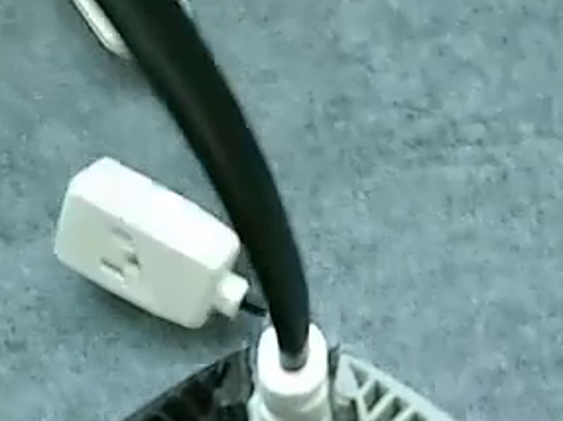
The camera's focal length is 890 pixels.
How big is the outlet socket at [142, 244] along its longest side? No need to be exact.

It's 54 millimeters long.

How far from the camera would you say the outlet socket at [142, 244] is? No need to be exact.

Depth: 249 millimeters.

